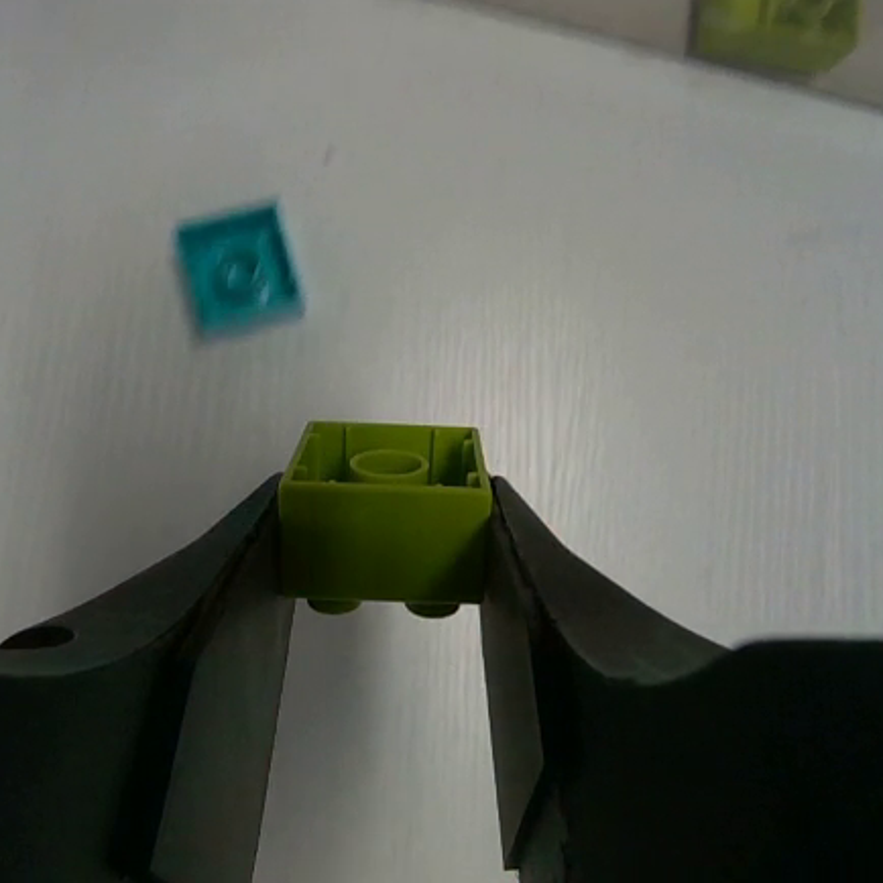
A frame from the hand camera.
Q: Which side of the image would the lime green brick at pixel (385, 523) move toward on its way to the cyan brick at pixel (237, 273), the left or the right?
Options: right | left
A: left
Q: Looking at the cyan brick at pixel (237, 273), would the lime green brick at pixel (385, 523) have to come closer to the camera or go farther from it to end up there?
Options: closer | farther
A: farther
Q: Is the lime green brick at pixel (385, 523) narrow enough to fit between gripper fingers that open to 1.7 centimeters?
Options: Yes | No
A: No
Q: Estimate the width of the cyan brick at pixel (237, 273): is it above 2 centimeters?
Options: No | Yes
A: Yes
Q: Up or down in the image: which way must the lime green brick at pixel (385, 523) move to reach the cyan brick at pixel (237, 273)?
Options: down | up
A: up
